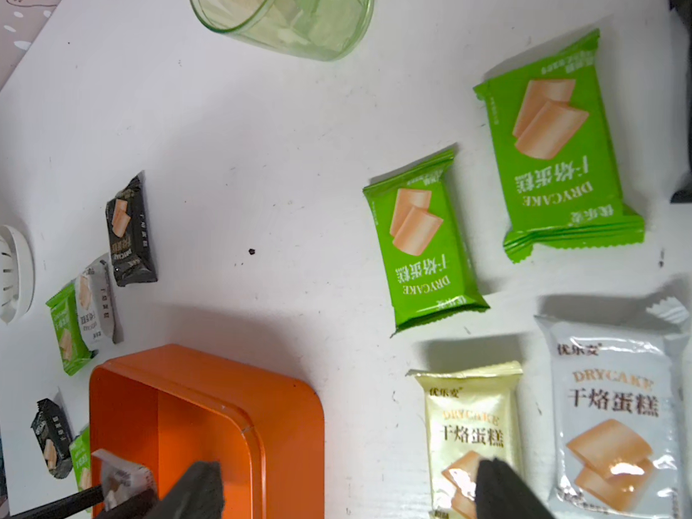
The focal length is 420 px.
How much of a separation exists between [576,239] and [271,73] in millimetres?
213

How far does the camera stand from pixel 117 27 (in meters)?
0.393

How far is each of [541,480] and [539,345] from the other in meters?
0.059

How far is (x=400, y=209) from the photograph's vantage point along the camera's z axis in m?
0.217

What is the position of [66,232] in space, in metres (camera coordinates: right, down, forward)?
(-0.313, -0.029, 0.469)

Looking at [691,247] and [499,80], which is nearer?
[691,247]

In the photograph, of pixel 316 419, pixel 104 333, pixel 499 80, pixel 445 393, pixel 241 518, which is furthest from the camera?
pixel 104 333

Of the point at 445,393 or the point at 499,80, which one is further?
the point at 445,393

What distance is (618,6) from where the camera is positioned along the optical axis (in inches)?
6.77

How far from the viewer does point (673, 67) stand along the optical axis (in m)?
0.164

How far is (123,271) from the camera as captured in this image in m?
0.382

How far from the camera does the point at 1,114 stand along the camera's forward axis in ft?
1.886

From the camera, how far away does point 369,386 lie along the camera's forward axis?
25.1 cm

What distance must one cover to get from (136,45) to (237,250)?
217 mm

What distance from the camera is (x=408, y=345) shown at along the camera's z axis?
0.235m

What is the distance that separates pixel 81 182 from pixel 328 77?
0.332 meters

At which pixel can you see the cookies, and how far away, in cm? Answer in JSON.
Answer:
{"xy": [613, 422], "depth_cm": 17.0}

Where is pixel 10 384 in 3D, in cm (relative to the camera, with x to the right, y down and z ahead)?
(-46.5, 16.0, 58.7)
